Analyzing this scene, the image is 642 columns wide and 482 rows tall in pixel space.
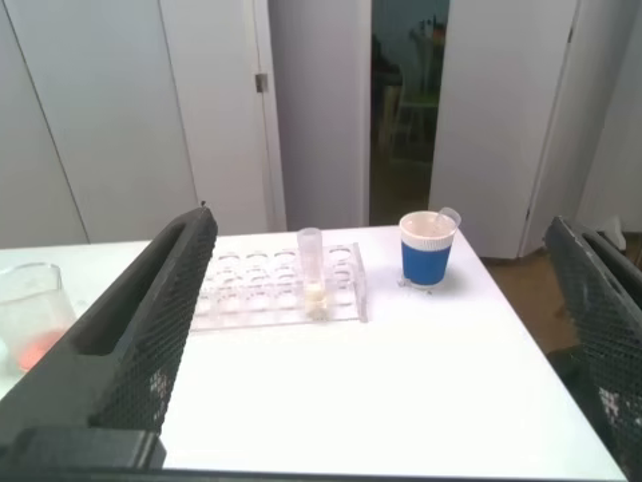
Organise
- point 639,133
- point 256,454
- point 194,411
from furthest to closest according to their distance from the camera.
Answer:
1. point 639,133
2. point 194,411
3. point 256,454

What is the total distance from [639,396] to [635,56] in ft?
6.726

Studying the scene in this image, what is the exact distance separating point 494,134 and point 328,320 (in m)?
1.283

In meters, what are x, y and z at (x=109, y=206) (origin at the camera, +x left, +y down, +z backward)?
(0.719, -0.116, -1.515)

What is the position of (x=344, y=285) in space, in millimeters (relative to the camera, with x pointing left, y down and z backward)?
(-31, 58, -565)

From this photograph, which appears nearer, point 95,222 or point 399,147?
point 95,222

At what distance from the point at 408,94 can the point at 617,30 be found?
58.04 inches

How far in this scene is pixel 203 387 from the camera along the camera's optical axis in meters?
0.482

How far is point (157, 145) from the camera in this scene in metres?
1.420

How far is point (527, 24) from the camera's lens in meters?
1.350

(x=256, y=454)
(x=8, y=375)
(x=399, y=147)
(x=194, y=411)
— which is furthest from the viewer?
(x=399, y=147)

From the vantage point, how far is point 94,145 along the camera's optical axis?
55.32 inches

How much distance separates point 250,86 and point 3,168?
0.865 meters

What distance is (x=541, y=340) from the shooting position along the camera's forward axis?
4.764ft

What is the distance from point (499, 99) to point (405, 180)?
1.208 metres

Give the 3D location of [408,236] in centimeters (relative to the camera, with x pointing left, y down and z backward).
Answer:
(-11.7, -0.6, -57.3)

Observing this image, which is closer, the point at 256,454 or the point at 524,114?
the point at 256,454

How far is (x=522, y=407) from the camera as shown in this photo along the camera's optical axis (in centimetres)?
43.7

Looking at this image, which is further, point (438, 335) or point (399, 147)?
point (399, 147)

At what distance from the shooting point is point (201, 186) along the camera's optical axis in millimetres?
1486

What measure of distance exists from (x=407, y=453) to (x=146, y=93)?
1.288 metres

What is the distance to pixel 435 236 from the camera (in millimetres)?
590

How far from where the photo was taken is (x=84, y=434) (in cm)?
6.4
